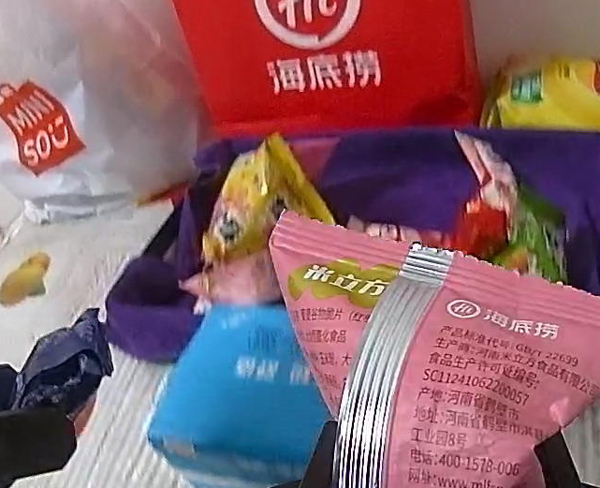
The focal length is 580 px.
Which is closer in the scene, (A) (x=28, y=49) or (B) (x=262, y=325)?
(B) (x=262, y=325)

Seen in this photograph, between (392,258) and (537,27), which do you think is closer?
(392,258)

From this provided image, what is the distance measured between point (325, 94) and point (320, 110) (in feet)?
0.050

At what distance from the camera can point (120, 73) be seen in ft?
1.560

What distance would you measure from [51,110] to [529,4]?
43.6 cm

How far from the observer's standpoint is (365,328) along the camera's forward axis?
0.100 m

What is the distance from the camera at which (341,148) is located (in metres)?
0.466

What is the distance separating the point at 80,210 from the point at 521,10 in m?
0.463

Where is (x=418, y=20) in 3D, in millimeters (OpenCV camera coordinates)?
(78, -161, 387)

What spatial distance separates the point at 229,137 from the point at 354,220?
170 mm

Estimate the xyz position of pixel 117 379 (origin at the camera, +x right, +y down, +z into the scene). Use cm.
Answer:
(-12.7, 8.7, 37.1)

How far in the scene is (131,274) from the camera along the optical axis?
393 millimetres

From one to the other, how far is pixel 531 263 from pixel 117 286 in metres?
0.267

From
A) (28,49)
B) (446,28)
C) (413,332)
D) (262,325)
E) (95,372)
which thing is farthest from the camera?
(28,49)

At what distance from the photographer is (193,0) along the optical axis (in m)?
0.435

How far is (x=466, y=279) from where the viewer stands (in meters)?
0.104

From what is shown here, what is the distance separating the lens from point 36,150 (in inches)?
20.27

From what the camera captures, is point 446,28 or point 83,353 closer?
point 83,353

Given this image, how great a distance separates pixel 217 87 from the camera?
48.4cm

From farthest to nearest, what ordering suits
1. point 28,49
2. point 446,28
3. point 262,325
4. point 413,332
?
point 28,49
point 446,28
point 262,325
point 413,332

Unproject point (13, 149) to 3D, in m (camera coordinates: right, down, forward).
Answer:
(-0.294, -0.097, 0.529)

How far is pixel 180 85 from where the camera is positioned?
0.519 metres

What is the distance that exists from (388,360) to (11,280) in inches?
20.27
